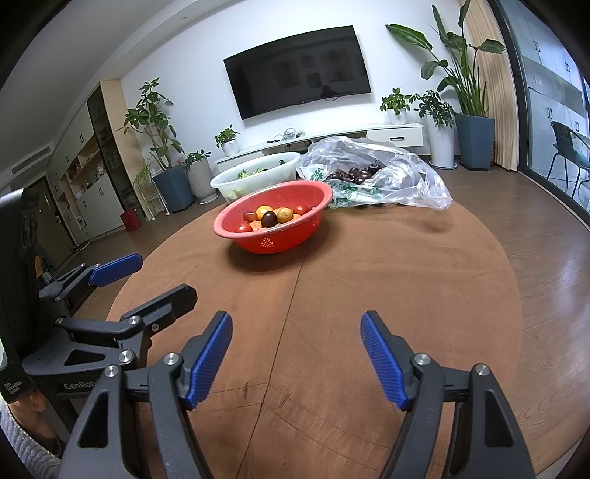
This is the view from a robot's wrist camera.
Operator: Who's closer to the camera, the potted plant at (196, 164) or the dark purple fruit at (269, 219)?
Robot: The dark purple fruit is nearer the lens.
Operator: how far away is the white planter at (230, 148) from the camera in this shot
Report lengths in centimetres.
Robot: Looks like 208.9 centimeters.
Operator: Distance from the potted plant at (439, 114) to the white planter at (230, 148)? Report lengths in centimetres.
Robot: 206.8 centimeters
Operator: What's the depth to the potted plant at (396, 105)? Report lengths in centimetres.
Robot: About 150.1 centimeters.
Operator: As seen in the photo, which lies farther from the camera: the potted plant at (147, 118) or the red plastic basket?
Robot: The potted plant is farther.
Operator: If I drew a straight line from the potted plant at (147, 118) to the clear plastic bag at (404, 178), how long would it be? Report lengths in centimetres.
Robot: That's roughly 261.3 centimeters.
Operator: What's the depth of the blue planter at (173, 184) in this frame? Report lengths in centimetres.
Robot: Close to 225.0 centimeters.
